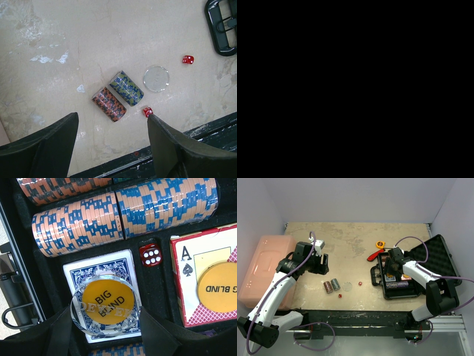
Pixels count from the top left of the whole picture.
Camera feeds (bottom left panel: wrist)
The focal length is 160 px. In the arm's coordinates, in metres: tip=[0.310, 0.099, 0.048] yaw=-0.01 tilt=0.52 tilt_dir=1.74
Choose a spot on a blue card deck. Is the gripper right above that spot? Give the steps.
Blue card deck: at (97, 265)
Spot straight below the gripper: (106, 306)
Offset right in the image ≈ -0.009 m
Offset up in the image ≈ 0.038 m
Image right, in the arm's axes = (cos(yaw), sin(yaw)) = (cos(-0.01), sin(-0.01)) = (1.000, -0.010)
Image up, in the arm's axes = (-sin(yaw), cos(yaw)) = (0.010, 1.000)
Move = offset right * image right + offset up * image up = -0.009 * (1.000, -0.010) + 0.038 * (0.010, 1.000) = (-0.009, 0.038) m
New position = tip + move = (0.310, 0.099) + (-0.009, 0.038) = (0.301, 0.137) m
Length of the move = sqrt((-0.009)^2 + 0.038^2) = 0.039 m
Lined up (within 0.02 m)? 0.039 >= 0.02, so no
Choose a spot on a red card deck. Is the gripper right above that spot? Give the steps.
Red card deck: at (189, 289)
Spot straight below the gripper: (106, 306)
Offset right in the image ≈ 0.076 m
Offset up in the image ≈ 0.017 m
Image right, in the arm's axes = (cos(yaw), sin(yaw)) = (cos(-0.01), sin(-0.01)) = (1.000, -0.010)
Image up, in the arm's axes = (-sin(yaw), cos(yaw)) = (0.010, 1.000)
Move = offset right * image right + offset up * image up = 0.076 * (1.000, -0.010) + 0.017 * (0.010, 1.000) = (0.076, 0.016) m
New position = tip + move = (0.310, 0.099) + (0.076, 0.016) = (0.386, 0.115) m
Length of the move = sqrt(0.076^2 + 0.016^2) = 0.078 m
Lined up (within 0.02 m)? 0.078 >= 0.02, so no
